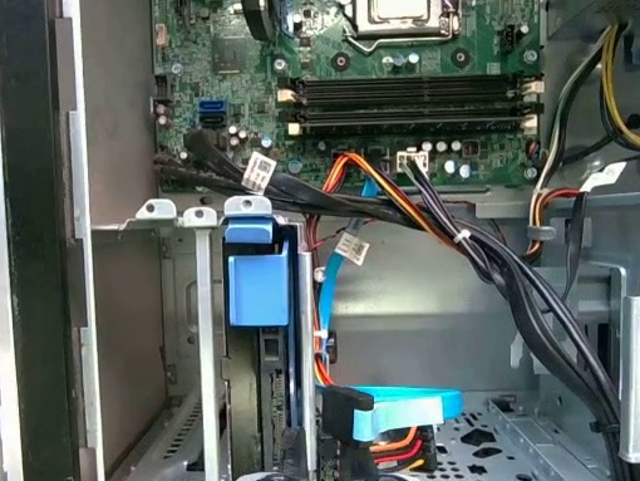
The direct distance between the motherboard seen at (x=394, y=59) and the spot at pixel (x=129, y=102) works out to 16 centimetres.
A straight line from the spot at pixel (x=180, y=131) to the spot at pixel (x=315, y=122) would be 9 centimetres long.
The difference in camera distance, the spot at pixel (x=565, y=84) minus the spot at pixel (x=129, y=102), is 5 centimetres.
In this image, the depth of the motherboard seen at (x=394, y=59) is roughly 31 centimetres.
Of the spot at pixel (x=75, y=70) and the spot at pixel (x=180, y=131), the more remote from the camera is the spot at pixel (x=180, y=131).
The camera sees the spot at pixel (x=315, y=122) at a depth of 31 centimetres.
